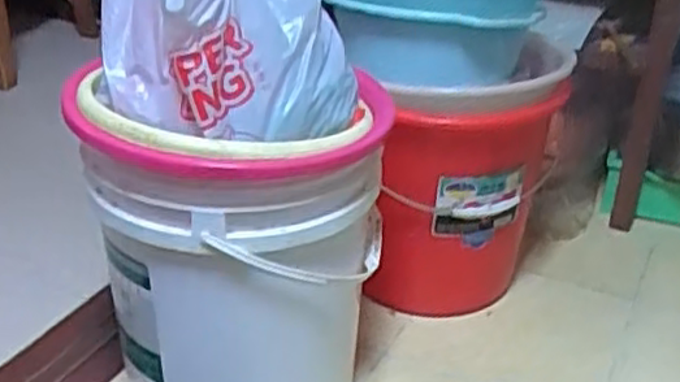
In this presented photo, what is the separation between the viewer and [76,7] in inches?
97.86

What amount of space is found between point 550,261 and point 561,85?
472mm

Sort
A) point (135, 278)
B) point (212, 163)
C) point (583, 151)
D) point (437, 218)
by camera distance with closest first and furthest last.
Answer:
point (212, 163) < point (135, 278) < point (437, 218) < point (583, 151)

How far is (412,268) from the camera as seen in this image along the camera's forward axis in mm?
1226

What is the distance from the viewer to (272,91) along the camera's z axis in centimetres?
83.8

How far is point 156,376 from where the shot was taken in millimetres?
993

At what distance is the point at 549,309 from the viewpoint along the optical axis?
1.327 meters

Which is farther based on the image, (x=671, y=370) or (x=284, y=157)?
(x=671, y=370)

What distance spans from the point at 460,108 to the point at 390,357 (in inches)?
14.38

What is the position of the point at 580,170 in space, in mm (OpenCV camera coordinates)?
(451, -38, 1589)

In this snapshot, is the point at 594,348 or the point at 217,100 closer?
the point at 217,100

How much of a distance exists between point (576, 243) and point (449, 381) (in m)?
0.506

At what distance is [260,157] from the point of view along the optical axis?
808 mm

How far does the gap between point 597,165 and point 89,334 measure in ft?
3.126

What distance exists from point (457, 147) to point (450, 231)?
0.152m

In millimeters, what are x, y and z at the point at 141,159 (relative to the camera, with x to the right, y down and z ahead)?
(-186, -30, 809)

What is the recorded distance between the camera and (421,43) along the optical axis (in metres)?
1.175

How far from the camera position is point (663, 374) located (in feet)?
3.915

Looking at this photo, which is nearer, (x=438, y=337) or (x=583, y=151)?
(x=438, y=337)

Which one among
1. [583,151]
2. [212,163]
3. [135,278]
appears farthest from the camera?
[583,151]

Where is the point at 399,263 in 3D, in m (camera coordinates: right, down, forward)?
(0.085, 0.102, 1.210)

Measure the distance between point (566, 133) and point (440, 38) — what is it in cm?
47.0

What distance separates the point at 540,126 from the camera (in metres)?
1.174
